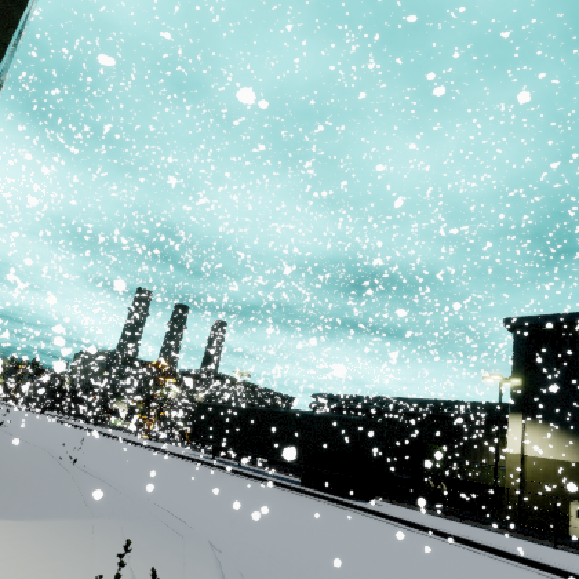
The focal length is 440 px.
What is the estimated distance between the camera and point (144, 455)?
22006 millimetres

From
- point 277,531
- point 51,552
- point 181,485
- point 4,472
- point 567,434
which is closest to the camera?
point 51,552

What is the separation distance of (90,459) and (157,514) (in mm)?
10060

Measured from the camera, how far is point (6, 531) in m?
3.83

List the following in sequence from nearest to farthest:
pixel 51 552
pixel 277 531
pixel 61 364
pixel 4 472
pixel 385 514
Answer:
pixel 51 552 < pixel 61 364 < pixel 4 472 < pixel 277 531 < pixel 385 514

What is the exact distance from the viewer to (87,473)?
8.95 meters

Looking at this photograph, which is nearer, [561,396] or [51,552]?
[51,552]

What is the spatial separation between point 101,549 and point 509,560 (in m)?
12.3

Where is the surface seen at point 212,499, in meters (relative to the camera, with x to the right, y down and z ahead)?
(-2.10, 5.74, 11.30)

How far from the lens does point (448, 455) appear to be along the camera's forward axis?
3867cm

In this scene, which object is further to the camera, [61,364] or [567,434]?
[567,434]

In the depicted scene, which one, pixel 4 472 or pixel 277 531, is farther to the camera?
pixel 277 531

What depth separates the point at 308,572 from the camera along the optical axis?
593 cm

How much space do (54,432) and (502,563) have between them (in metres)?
23.9

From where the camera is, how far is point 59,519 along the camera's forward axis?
468cm

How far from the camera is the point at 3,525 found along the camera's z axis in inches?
156

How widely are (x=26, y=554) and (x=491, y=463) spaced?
39.5 meters

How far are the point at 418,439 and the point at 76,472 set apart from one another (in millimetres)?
38017

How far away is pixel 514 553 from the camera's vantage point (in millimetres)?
11994

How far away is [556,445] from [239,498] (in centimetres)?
2851

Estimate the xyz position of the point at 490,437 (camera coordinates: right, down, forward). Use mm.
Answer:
(16488, 12617, 36999)

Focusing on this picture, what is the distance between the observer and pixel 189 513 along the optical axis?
27.8 feet

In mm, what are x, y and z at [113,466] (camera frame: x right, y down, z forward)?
(-5946, 6022, 13928)
